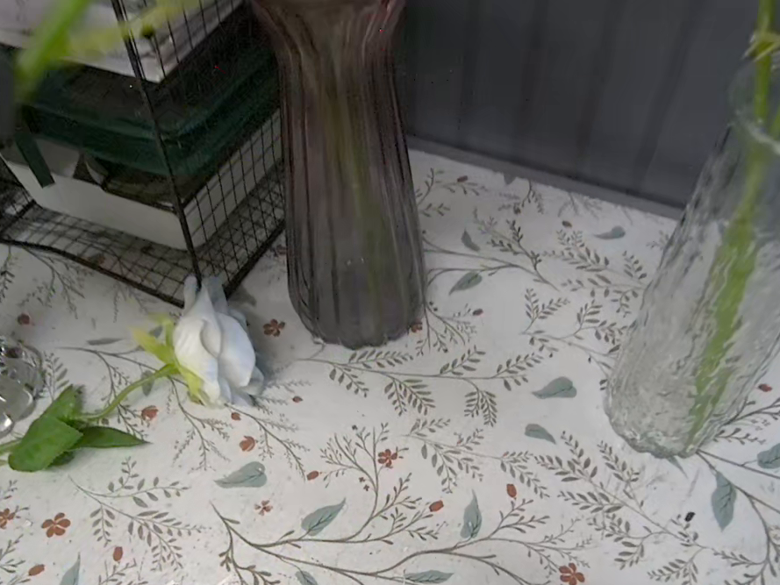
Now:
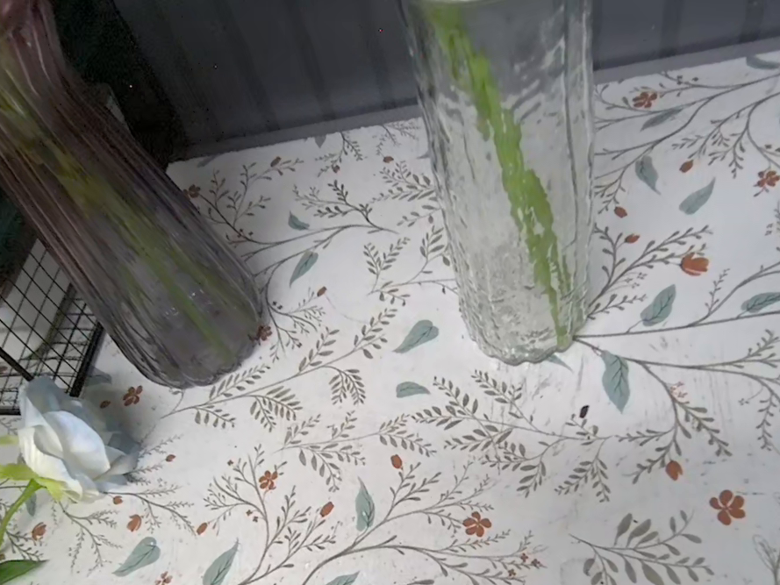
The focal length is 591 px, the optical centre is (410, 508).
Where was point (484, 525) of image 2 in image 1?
[578, 578]
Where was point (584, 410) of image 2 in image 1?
[690, 515]
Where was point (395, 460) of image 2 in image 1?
[510, 488]
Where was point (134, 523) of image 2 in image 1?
[247, 443]
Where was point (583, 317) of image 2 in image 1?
[710, 437]
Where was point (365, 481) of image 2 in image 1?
[478, 495]
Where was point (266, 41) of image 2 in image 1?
[495, 75]
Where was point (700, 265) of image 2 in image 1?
out of view
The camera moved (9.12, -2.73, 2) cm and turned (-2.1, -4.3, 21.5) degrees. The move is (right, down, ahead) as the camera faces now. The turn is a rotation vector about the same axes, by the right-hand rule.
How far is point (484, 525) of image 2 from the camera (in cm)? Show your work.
Match in image 1: (578, 578)
Lens distortion: small
Corrected for the turn = (578, 578) rotated by (2.1, 4.3, -21.5) degrees = (636, 482)
Shift in x = 636 - 484 = 152 px
Pixels from centre = 636 - 410 = 226 px
Depth = (focal length * move right - pixels from centre * move ahead) / shift = (591 * 9.12 - 226 * 2) / 152 = (5389.92 - 452) / 152 = 4937.92 / 152 = 32.5 cm
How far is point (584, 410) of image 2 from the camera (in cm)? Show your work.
Match in image 1: (690, 515)
Lens distortion: small
Corrected for the turn = (690, 515) rotated by (2.1, 4.3, -21.5) degrees = (724, 378)
Shift in x = 724 - 584 = 140 px
Pixels from centre = 724 - 410 = 314 px
Depth = (focal length * move right - pixels from centre * move ahead) / shift = (591 * 9.12 - 314 * 2) / 140 = (5389.92 - 628) / 140 = 4761.92 / 140 = 34.0 cm
